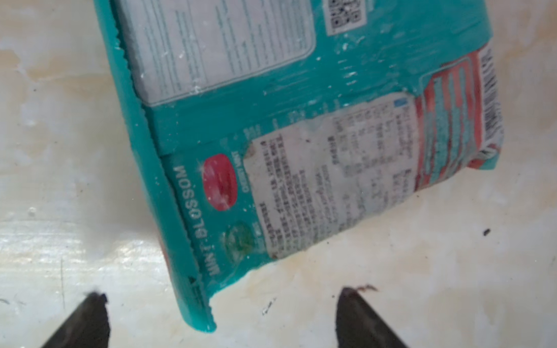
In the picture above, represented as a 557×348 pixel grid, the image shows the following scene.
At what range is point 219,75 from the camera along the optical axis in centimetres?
9.8

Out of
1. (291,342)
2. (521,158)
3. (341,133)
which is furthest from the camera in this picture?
(521,158)

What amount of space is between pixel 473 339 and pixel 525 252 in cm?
5.0

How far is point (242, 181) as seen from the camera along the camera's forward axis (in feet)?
0.35

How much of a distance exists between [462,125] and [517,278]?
119 mm

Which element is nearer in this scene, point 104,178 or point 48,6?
point 48,6

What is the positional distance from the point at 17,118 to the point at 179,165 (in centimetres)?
6.6

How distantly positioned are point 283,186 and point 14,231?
0.10m

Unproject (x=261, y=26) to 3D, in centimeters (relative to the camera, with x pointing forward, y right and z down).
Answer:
(9.8, -0.5, -4.2)

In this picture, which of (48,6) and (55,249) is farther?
(55,249)

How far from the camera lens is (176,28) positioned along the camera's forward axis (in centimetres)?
9.1

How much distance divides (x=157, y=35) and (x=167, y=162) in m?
0.04

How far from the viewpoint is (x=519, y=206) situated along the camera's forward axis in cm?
20.2

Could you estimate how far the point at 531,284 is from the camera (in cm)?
21.7

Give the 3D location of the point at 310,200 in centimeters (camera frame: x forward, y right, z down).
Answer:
(11.5, 0.9, 0.7)

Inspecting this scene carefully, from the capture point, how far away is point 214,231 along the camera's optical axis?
4.18 inches

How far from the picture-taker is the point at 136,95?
9.2 cm

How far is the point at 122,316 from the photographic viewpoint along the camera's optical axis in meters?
0.14

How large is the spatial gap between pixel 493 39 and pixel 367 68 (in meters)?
0.10

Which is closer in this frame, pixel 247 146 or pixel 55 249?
pixel 247 146

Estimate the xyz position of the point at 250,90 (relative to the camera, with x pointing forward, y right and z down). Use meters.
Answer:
(0.101, -0.009, -0.024)

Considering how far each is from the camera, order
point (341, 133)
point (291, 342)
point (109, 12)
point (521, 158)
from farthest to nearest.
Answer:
1. point (521, 158)
2. point (291, 342)
3. point (341, 133)
4. point (109, 12)

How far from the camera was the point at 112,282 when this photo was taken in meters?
0.14
